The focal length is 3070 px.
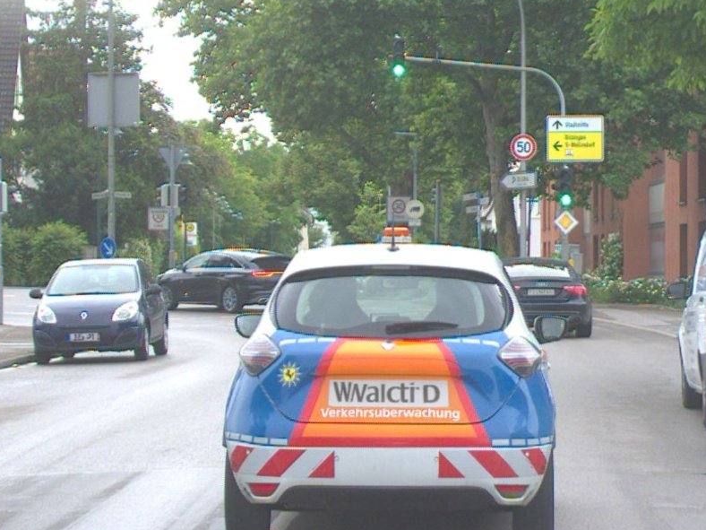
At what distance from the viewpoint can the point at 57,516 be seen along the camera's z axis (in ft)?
58.9

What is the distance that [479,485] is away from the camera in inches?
586

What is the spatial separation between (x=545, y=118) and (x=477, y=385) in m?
61.9

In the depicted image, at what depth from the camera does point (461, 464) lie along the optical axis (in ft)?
48.8

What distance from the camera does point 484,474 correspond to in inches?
586

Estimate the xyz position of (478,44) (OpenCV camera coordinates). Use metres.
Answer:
(2.97, -5.16, 72.47)

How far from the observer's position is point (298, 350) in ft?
49.5

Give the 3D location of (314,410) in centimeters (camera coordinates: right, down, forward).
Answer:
(-19, 70, 1484)

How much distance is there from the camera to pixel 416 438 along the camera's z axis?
48.7 ft

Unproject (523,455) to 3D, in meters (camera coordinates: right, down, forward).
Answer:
(0.83, 0.92, 14.92)

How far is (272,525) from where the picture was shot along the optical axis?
49.3 ft

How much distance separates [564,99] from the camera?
71.4 meters

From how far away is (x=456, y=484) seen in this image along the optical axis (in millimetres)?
14556
